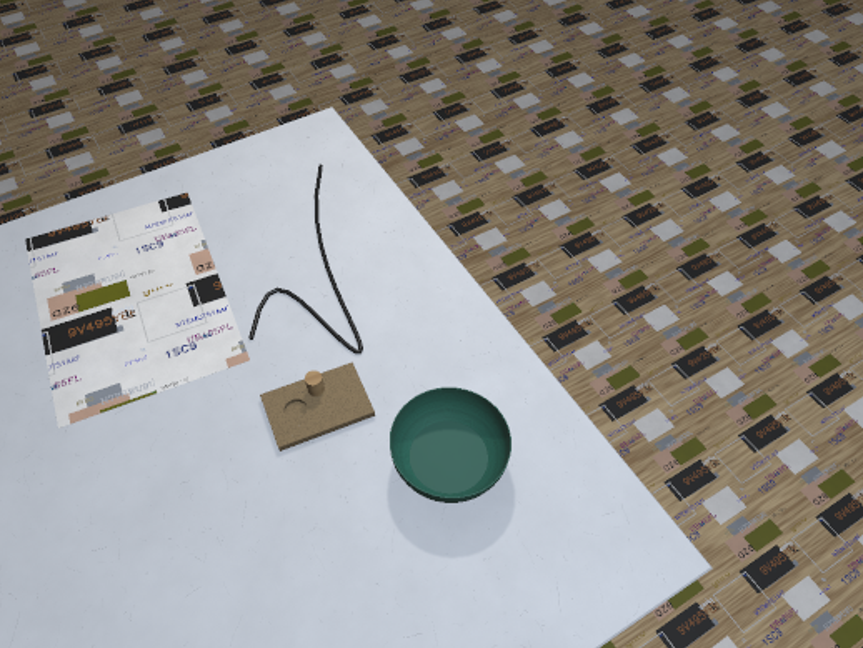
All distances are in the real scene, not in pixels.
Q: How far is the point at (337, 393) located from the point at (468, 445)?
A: 152 mm
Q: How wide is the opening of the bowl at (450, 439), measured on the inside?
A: 117 mm
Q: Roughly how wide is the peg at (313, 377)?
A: 18 mm
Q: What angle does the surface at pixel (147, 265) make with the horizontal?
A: 0 degrees
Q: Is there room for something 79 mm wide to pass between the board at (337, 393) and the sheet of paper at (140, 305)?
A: No
